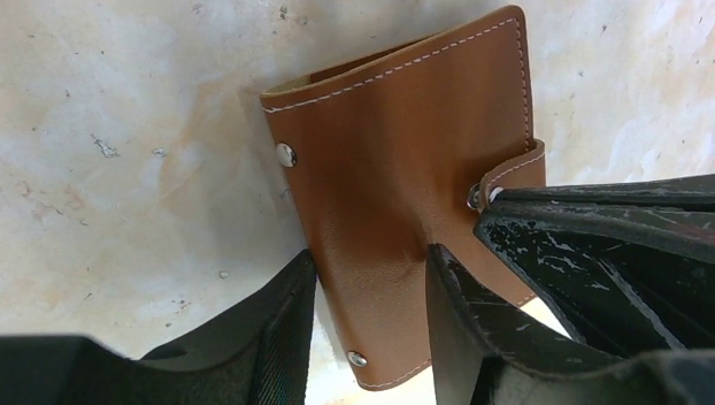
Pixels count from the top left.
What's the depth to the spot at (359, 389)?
roughly 0.184 m

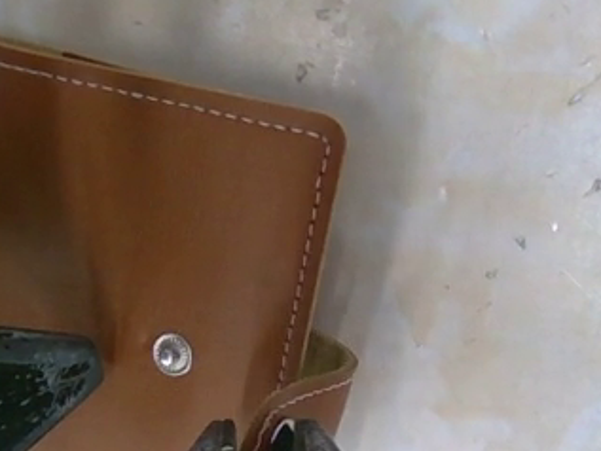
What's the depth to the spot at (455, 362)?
roughly 0.174 m

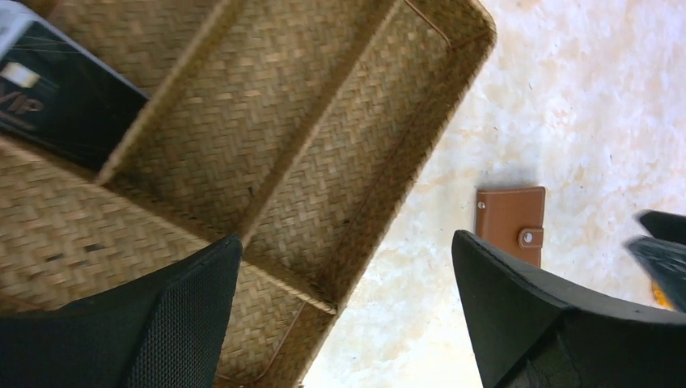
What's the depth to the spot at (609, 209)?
roughly 0.433 m

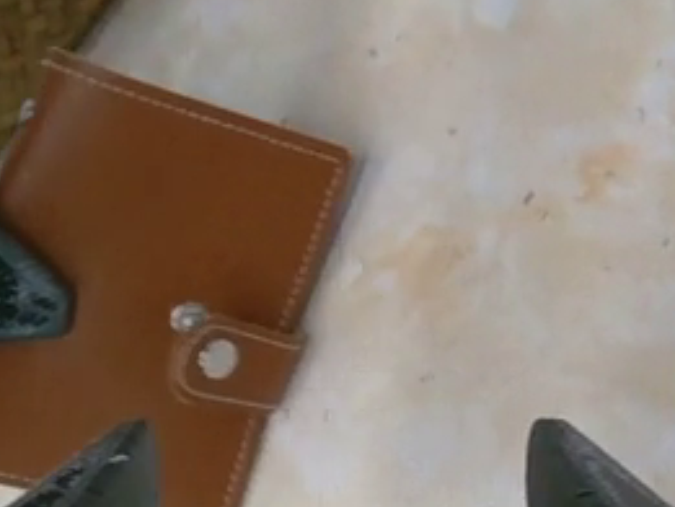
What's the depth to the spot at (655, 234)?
roughly 0.241 m

